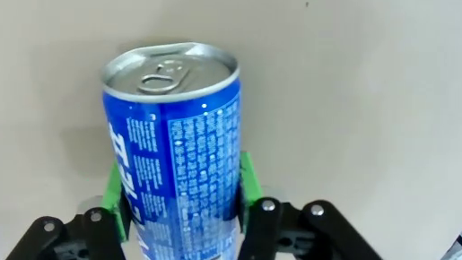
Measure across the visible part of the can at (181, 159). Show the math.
Real size: about 4.9 cm
Endpoints: (117, 162), (238, 157)
Apparent size = sqrt((238 - 117)^2 + (162 - 157)^2) = 121 px
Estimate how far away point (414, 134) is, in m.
0.19
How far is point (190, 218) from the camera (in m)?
0.12
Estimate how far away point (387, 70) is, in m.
0.17
